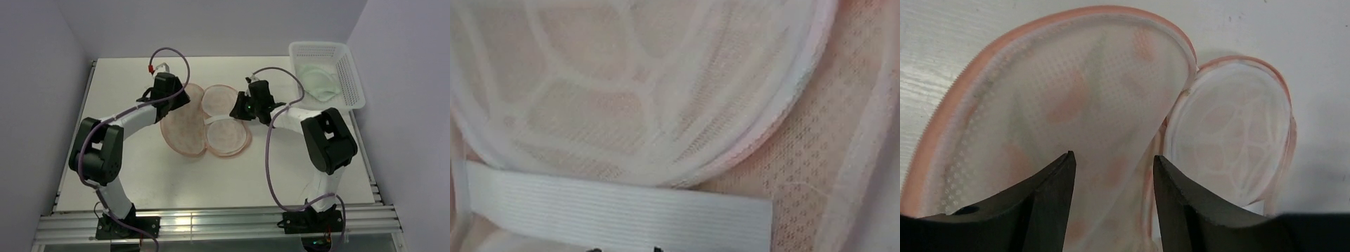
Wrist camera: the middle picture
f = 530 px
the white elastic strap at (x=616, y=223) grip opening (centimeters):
2.3
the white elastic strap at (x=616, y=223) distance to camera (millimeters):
177
